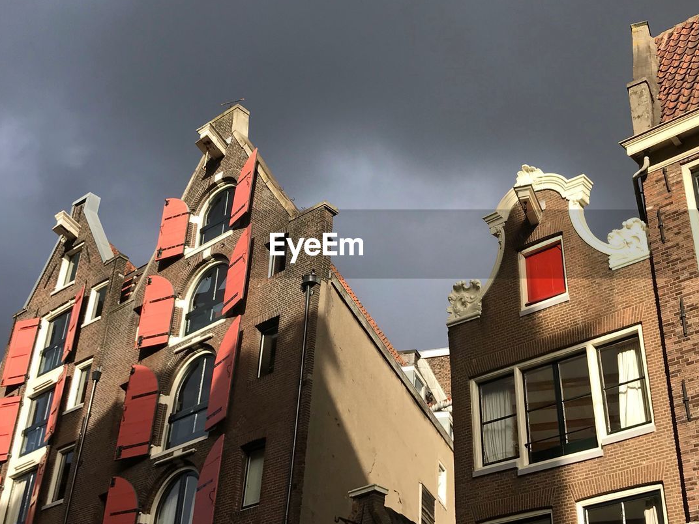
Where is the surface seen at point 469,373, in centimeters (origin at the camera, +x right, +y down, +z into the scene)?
(272, 251, 2184)

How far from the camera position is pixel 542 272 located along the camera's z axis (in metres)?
21.9

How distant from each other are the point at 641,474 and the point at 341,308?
12.0 meters

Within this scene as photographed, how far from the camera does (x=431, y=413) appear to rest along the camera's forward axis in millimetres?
33360

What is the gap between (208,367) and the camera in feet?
96.4

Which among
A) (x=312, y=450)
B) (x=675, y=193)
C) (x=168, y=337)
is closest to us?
(x=675, y=193)

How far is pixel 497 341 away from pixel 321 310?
21.6 ft

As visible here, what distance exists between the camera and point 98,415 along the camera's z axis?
3169cm

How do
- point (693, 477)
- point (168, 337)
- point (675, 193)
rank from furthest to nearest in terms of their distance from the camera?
point (168, 337), point (675, 193), point (693, 477)

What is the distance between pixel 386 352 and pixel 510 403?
9.66 meters

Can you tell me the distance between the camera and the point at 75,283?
38.2 metres

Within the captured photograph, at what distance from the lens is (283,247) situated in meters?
28.9

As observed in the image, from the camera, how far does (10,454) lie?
3506cm

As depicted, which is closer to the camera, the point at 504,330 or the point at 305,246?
the point at 504,330

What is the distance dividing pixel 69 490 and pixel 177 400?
4.83 m

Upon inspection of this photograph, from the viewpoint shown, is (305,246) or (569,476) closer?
(569,476)

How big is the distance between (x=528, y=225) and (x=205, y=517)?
11319mm

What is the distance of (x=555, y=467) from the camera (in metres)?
19.3

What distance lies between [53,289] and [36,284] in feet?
5.13

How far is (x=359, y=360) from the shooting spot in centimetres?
2853

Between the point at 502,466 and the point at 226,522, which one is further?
the point at 226,522

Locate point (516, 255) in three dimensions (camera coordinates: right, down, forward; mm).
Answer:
(3902, -145, 22556)

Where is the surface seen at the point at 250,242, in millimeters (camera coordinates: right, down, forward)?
(-3057, -617, 30012)
